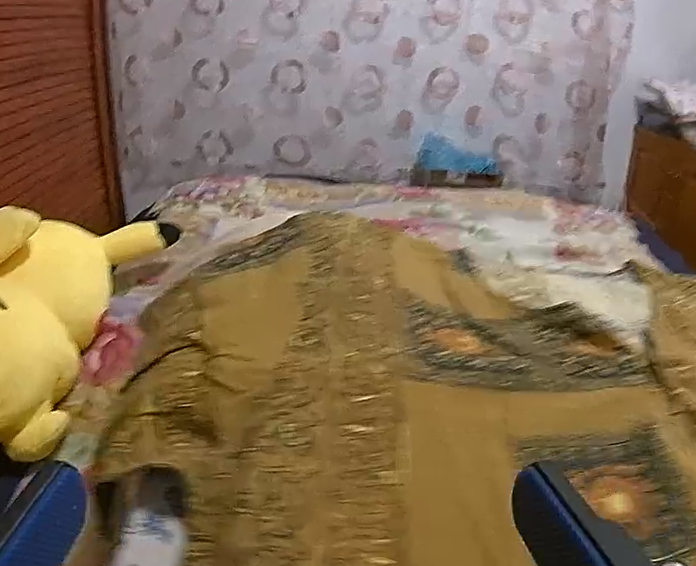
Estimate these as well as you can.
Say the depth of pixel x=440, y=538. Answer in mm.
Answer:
203 mm, roughly.
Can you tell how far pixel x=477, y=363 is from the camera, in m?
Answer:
Its depth is about 0.312 m.
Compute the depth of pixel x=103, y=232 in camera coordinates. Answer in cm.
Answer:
113.9 cm.
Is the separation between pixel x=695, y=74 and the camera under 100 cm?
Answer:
no
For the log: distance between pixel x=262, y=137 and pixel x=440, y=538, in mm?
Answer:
2036 mm
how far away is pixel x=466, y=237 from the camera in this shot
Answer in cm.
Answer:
124.1 cm from the camera.
